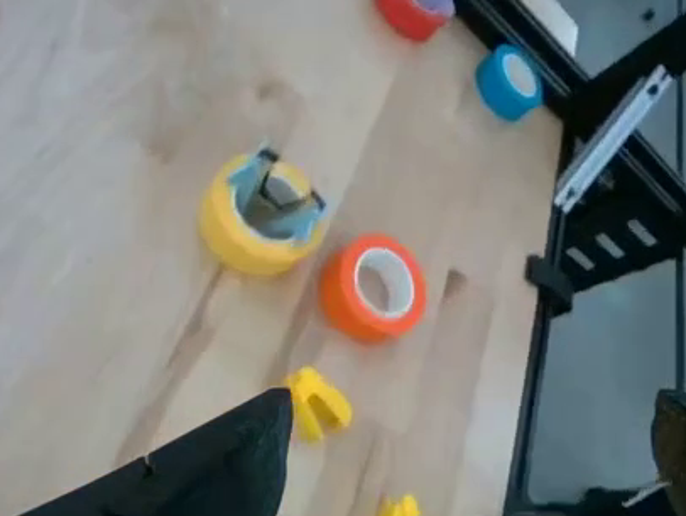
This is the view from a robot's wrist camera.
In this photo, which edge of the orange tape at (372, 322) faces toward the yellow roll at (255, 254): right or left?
left
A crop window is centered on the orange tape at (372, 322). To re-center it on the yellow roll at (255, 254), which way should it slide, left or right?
left
